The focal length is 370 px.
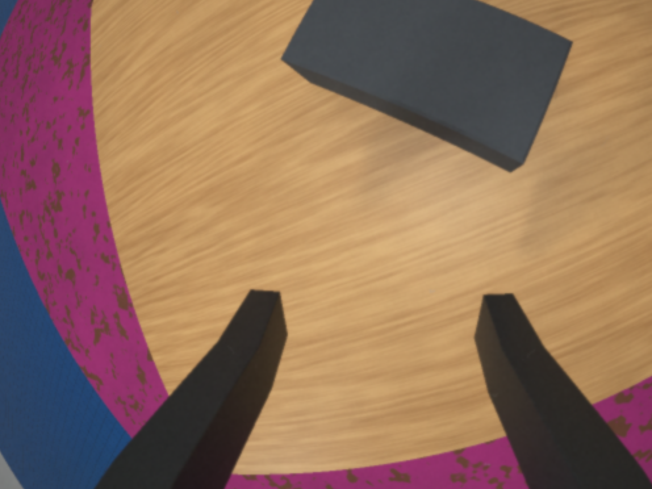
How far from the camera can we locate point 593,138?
0.321 feet

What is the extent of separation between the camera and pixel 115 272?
182mm

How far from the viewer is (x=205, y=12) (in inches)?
5.80

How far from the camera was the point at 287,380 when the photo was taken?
0.148m

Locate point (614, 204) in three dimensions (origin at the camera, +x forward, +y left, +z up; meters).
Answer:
(0.098, -0.098, 0.011)

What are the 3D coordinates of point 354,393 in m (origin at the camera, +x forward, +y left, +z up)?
(0.138, -0.010, -0.059)

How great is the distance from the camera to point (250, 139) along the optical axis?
0.143 meters

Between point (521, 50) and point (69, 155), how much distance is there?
249 millimetres

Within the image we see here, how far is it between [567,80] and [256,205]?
12.6 cm

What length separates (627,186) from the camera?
0.312 ft

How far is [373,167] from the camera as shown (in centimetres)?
12.6

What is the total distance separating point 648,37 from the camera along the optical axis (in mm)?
83

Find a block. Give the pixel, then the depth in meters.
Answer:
[431, 59], 0.090 meters

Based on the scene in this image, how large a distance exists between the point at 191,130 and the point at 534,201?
14.3 cm

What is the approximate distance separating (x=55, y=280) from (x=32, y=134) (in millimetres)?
114
